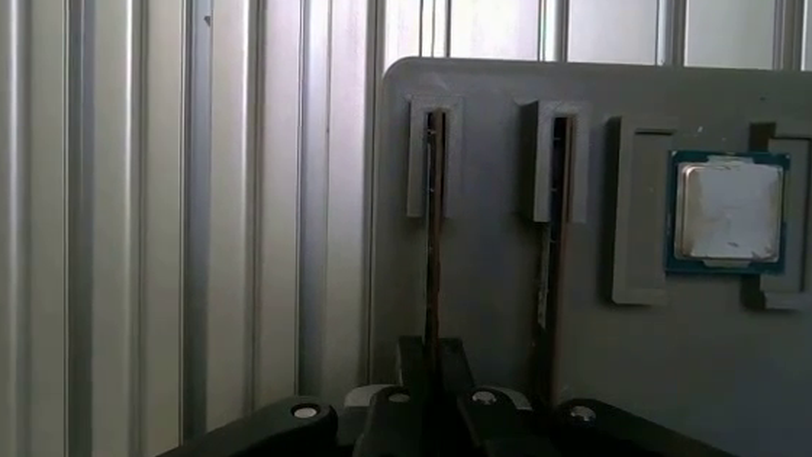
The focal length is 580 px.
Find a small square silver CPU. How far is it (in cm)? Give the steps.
Position in the image: (730, 198)
Edge pixels: (729, 157), (729, 266)
Span in pixels = 266 − 157 = 109 px
True span ≈ 3.3 cm
Distance from the camera = focal length × true span / span in pixels = 580 × 3.3 / 109 = 17.6 cm
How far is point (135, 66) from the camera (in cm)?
19.0
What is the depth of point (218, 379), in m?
0.19
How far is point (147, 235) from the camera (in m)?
0.19
